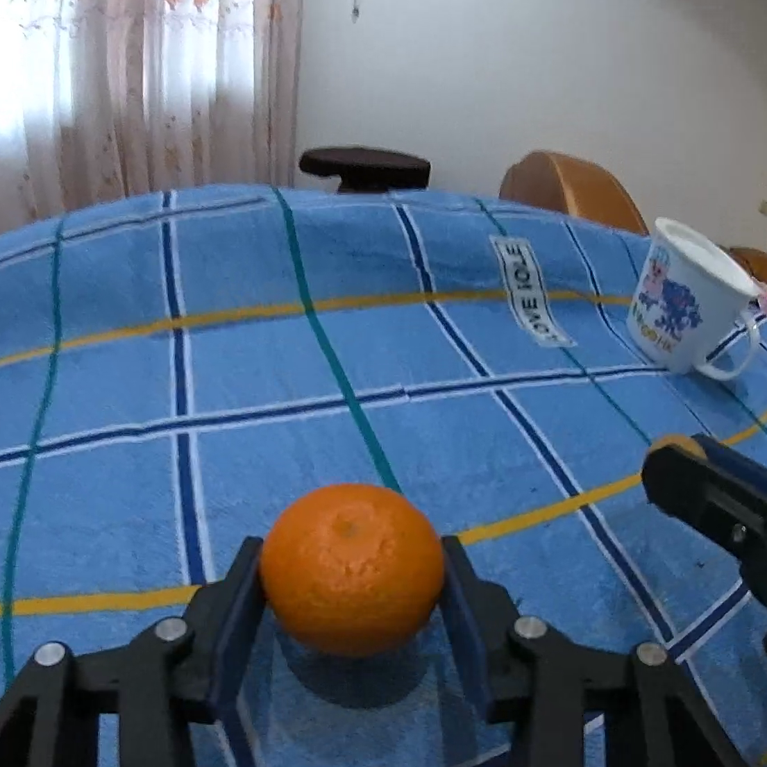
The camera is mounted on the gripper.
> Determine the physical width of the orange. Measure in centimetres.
Approx. 4.7 cm.
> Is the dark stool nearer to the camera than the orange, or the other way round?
The orange.
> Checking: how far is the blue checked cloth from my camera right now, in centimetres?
Approx. 20.9 cm.
